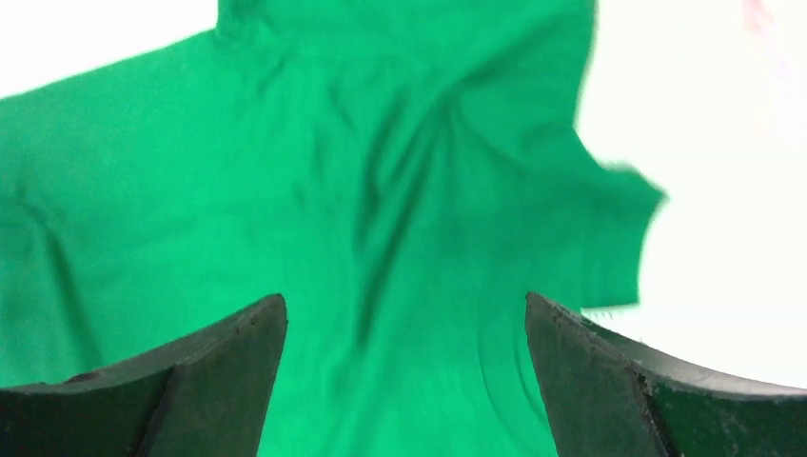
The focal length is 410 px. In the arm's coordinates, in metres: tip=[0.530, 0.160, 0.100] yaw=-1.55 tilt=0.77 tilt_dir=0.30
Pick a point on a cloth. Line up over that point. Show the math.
Cloth: pixel (381, 190)
Spot straight below the gripper: (445, 271)
Error right in the image ≈ -0.034 m
Error up in the image ≈ 0.044 m
Image right, in the arm's axes = (cos(yaw), sin(yaw)) = (cos(-1.55), sin(-1.55)) = (0.021, -1.000)
Image up, in the arm's axes = (-sin(yaw), cos(yaw)) = (1.000, 0.021)
Move = error right × image right + error up × image up = -0.034 × (0.021, -1.000) + 0.044 × (1.000, 0.021) = (0.043, 0.035) m
New position = tip + move = (0.530, 0.160) + (0.043, 0.035) = (0.573, 0.195) m
Distance to move = √(0.043² + 0.035²) = 0.055 m
Lined up before the move (within 0.02 m)? 0.055 ≥ 0.02, so no
